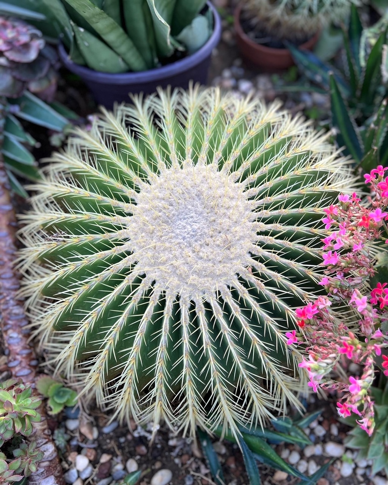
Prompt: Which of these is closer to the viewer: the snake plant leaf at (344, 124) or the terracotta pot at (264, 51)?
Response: snake plant leaf

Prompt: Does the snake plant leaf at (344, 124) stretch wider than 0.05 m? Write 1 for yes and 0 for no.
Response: 0

